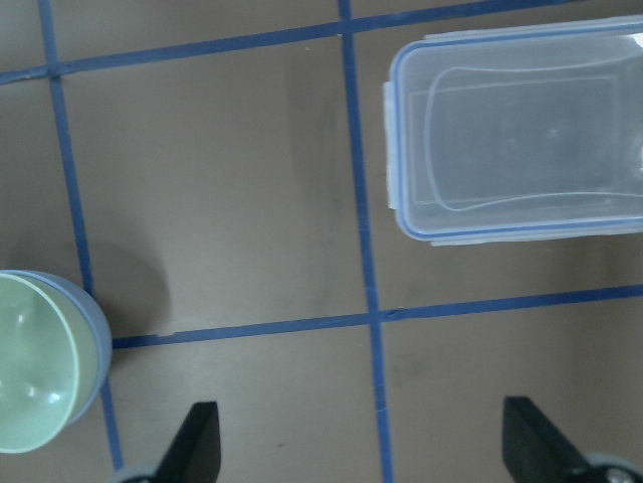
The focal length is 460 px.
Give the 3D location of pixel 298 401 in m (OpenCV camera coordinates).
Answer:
(-0.026, 0.145, 0.413)

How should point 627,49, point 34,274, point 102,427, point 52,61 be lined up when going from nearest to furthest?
point 627,49
point 34,274
point 52,61
point 102,427

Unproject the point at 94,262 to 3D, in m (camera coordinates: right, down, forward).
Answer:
(-0.203, 0.021, 0.405)

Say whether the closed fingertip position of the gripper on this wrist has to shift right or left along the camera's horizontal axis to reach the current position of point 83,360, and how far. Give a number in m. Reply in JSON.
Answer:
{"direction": "left", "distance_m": 0.193}

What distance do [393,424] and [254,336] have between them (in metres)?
0.145

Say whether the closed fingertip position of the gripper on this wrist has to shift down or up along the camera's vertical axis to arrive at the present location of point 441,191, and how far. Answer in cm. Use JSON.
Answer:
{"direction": "up", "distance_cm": 9.1}

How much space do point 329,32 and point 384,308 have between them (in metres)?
0.230

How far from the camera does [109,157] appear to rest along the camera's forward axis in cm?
39.1

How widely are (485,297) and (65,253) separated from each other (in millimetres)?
364

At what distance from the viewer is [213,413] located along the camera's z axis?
0.137 metres

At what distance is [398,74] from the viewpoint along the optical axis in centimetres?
29.7

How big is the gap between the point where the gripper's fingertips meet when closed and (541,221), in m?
0.210

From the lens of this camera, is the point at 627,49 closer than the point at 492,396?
Yes

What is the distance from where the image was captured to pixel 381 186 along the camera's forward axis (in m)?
0.385

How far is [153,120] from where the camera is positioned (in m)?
0.385

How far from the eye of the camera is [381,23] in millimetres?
367

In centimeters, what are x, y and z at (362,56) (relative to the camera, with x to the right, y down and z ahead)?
(2.8, -14.5, 37.1)

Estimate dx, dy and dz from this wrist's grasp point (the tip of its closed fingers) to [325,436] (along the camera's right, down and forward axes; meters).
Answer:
(-0.013, 0.117, 0.257)

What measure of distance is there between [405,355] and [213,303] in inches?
6.80

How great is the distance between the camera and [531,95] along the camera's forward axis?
298 mm

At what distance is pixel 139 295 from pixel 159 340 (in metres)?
0.044

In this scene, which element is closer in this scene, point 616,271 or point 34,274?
point 34,274

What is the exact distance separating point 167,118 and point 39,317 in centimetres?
21.1

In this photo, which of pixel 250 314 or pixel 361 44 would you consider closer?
pixel 361 44

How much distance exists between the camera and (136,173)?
39.2cm

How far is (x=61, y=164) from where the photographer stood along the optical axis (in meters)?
0.393

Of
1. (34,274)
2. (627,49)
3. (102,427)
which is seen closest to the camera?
(627,49)
